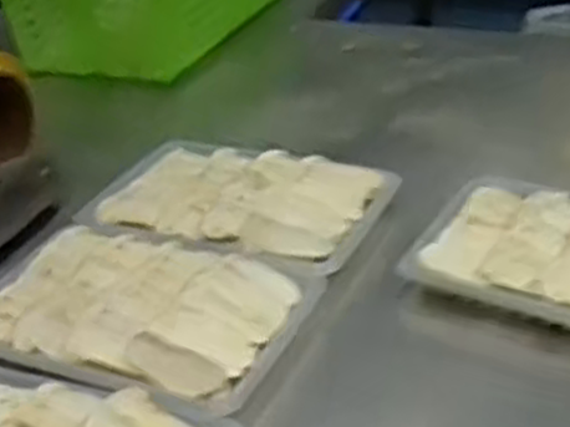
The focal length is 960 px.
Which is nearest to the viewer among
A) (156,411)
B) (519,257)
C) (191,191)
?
(156,411)

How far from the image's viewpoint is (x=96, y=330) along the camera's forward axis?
0.576 meters

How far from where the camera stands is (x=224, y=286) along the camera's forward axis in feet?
2.016

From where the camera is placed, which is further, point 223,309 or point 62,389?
point 223,309

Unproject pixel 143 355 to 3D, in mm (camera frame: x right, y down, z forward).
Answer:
(-83, 83, 557)

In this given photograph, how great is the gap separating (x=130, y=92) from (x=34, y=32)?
152 millimetres

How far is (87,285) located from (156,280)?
4.5 centimetres

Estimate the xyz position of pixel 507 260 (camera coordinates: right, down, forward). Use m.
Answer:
(0.143, 0.031, 0.629)

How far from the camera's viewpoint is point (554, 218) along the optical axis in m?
0.662

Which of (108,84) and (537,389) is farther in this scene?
(108,84)

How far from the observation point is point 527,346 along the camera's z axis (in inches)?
23.69

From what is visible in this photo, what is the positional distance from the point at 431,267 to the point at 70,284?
23.6 cm

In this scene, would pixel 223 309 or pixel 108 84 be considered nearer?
pixel 223 309

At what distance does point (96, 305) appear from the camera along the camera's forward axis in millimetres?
593

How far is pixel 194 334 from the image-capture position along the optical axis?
568 mm

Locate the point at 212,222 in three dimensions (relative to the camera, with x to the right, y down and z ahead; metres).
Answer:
(-0.051, 0.006, 0.673)

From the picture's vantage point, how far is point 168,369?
55.2 centimetres

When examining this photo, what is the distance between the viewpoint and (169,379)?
1.802 ft

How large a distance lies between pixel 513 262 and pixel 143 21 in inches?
19.99

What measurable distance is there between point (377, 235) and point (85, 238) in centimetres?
20.7

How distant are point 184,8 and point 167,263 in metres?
0.444

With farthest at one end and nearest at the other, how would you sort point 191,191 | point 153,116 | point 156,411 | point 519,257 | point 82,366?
1. point 153,116
2. point 191,191
3. point 519,257
4. point 82,366
5. point 156,411

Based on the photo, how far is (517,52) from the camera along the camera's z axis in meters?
1.037
